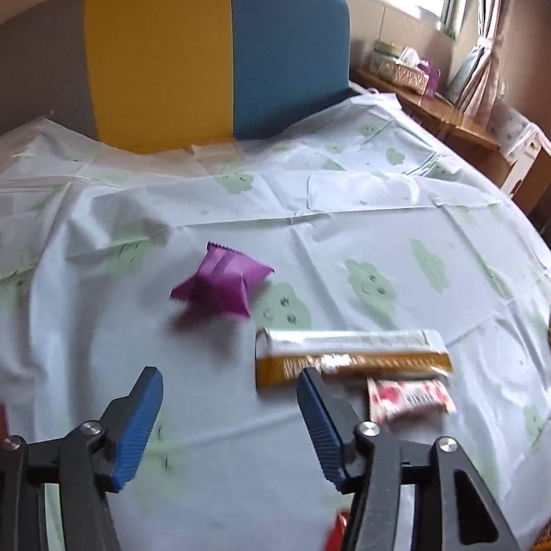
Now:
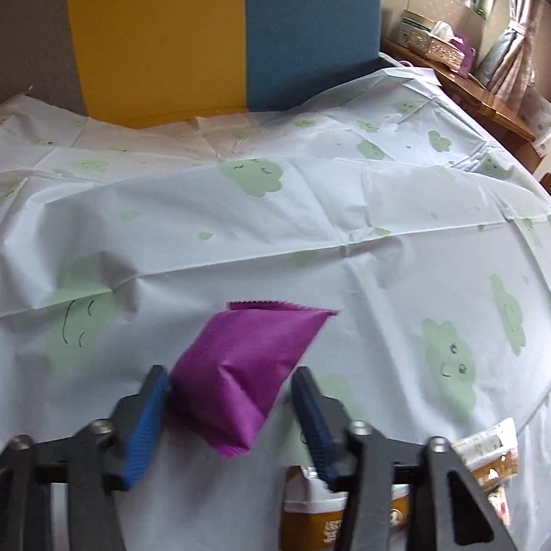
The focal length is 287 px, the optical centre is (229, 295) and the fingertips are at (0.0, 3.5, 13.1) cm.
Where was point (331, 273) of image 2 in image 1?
[281, 232]
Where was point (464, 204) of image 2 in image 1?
[392, 195]
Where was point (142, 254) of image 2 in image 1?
[169, 218]
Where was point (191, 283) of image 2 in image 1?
[198, 231]
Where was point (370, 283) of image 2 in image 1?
[307, 238]
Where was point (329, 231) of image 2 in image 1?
[280, 210]
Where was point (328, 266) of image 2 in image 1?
[278, 228]
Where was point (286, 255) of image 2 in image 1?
[253, 221]
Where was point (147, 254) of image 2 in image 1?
[172, 218]
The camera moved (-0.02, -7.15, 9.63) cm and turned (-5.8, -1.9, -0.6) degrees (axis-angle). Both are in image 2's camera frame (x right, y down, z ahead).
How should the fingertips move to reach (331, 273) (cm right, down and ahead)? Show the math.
Match in image 1: (281, 232)
Lens distortion: small
Corrected for the turn = (281, 232) rotated by (5.8, 1.9, 0.6) degrees = (293, 201)
Parallax in y = 201 − 273 = -72 px
Pixels from centre = 201 − 295 = -94 px
Depth = (focal length × move down − pixels from centre × move ahead) / parallax = (287 × (-7.15) − (-94) × 9.63) / (-72) = (-2052.05 − (-905.22)) / (-72) = -1146.83 / (-72) = 15.9 cm
Right of the camera ≈ 5.9 cm
Down from the camera ≈ -1.3 cm
From the fingertips = (right, down, depth) − fingertips = (5.9, -1.3, 15.9) − (0.0, 3.5, 13.1) = (5.9, -4.8, 2.8) cm
Between the fingers? no
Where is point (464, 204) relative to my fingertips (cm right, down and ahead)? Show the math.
Match in image 1: (392, 195)
Lens distortion: too large to triangulate
Depth ≈ 19.5 cm
Right of the camera ≈ 22.5 cm
Down from the camera ≈ -8.7 cm
From the fingertips = (right, down, depth) − fingertips = (22.5, -8.7, 19.5) − (0.0, 3.5, 13.1) = (22.5, -12.2, 6.4) cm
Between the fingers? no
